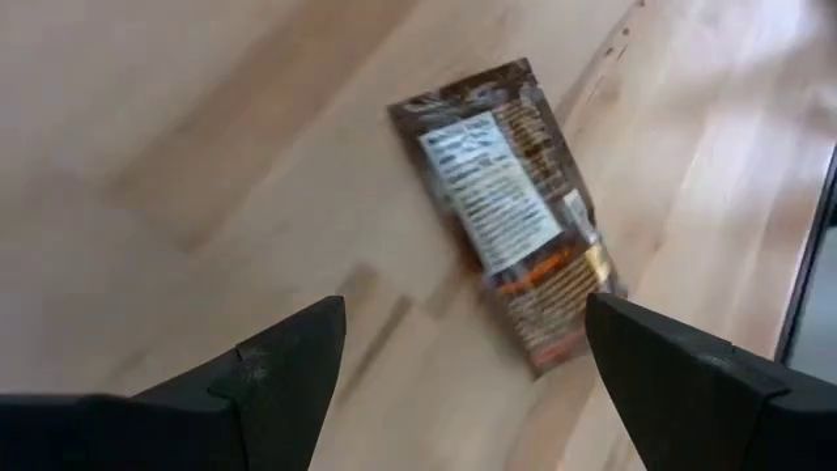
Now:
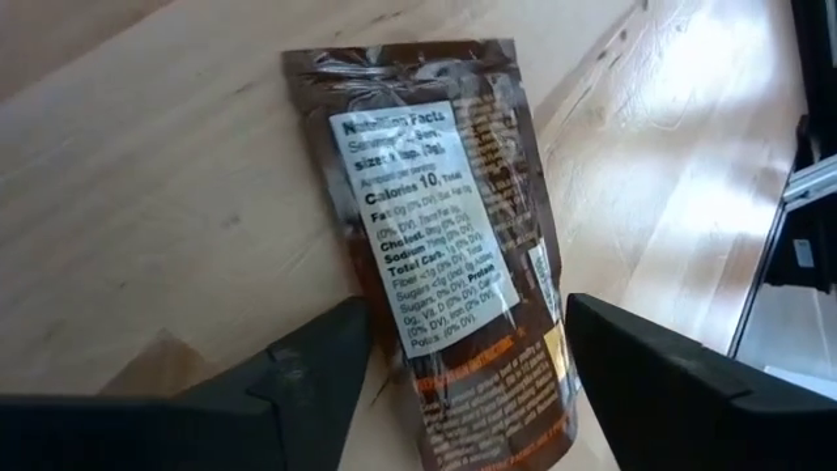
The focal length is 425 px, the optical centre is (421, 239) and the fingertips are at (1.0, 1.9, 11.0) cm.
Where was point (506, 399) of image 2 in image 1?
[561, 295]
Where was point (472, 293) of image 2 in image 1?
[526, 228]
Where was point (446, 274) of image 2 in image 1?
[507, 218]
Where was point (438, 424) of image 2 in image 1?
[517, 311]
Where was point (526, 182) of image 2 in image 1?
[554, 152]
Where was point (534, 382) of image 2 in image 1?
[580, 283]
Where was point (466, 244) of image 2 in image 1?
[518, 198]
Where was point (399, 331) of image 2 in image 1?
[482, 258]
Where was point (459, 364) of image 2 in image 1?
[524, 274]
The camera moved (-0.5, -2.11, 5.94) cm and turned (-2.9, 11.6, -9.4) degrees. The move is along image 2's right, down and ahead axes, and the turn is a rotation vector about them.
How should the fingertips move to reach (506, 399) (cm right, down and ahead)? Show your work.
Match in image 1: (561, 295)
Lens distortion: small
Without the rotation = (561, 295) rotated by (2.9, -11.6, 9.4) degrees = (462, 286)
Parallax in y = 286 − 399 = -113 px
Pixels from centre = 286 − 239 = 47 px
Depth = (focal length × move down − pixels from centre × move ahead) ÷ parallax = (425 × (-2.11) − 47 × 5.94) ÷ (-113) = (-896.75 − 279.18) ÷ (-113) = -1175.93 ÷ (-113) = 10.4 cm
Right of the camera = (x − centre x) × depth ÷ focal length = (506 − 421) × 10.4 ÷ 425 = 2.1 cm
Down from the camera = (y − centre y) × depth ÷ focal length = (399 − 239) × 10.4 ÷ 425 = 3.9 cm
From the fingertips = (right, down, depth) − fingertips = (2.1, 3.9, 10.4) − (1.0, 1.9, 11.0) = (1.1, 2.0, -0.6) cm
If I closed now, would that point be between the fingertips? maybe
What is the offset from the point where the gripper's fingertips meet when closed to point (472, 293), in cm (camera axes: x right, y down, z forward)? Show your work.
Match in image 1: (526, 228)
Lens distortion: small
Without the rotation = (526, 228) rotated by (2.9, -11.6, 9.4) degrees = (440, 217)
Parallax in y = 217 − 293 = -76 px
Pixels from centre = 217 − 239 = -22 px
Depth = (focal length × move down − pixels from centre × move ahead) ÷ parallax = (425 × (-2.11) − (-22) × 5.94) ÷ (-76) = (-896.75 − (-130.68)) ÷ (-76) = -766.07 ÷ (-76) = 10.1 cm
Right of the camera = (x − centre x) × depth ÷ focal length = (472 − 421) × 10.1 ÷ 425 = 1.2 cm
Down from the camera = (y − centre y) × depth ÷ focal length = (293 − 239) × 10.1 ÷ 425 = 1.3 cm
From the fingertips = (right, down, depth) − fingertips = (1.2, 1.3, 10.1) − (1.0, 1.9, 11.0) = (0.2, -0.6, -0.9) cm
If I closed now, would that point be between the fingertips? yes
